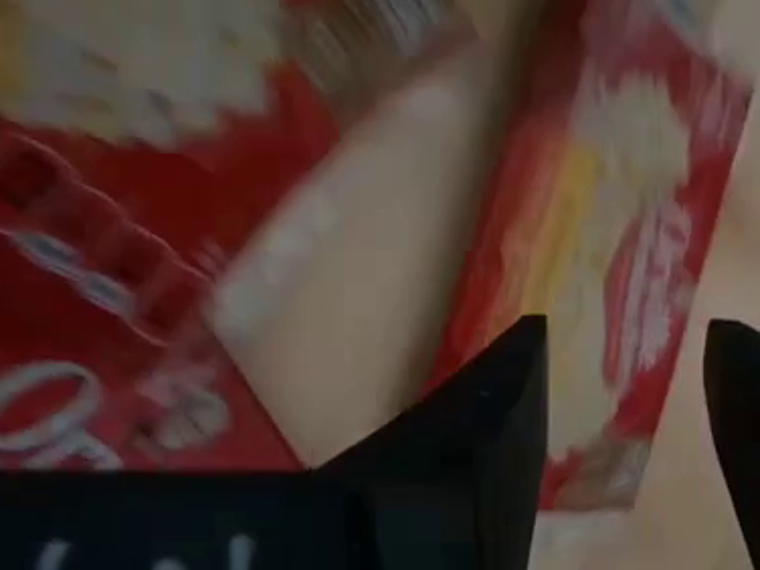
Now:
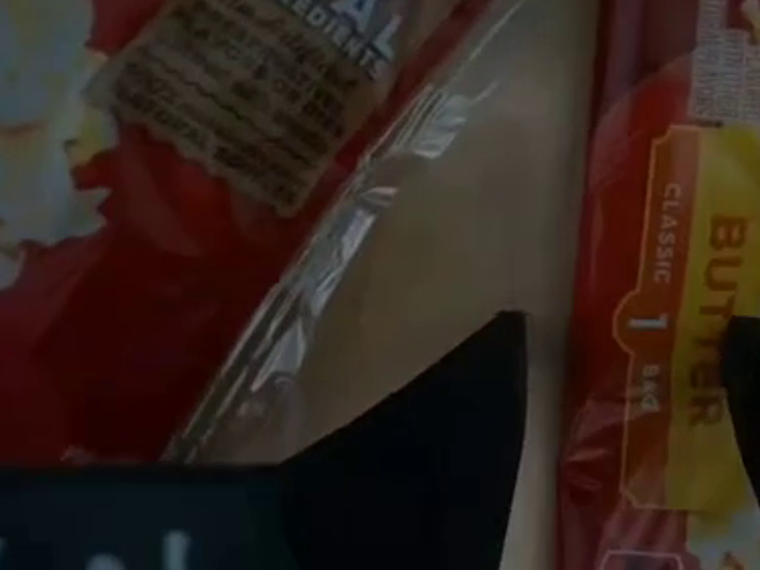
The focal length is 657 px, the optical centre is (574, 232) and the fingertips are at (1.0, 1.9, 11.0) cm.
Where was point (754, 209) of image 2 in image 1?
[581, 195]
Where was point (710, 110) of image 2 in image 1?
[579, 128]
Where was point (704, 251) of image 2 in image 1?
[560, 210]
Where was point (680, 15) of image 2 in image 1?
[574, 72]
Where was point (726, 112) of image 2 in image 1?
[584, 132]
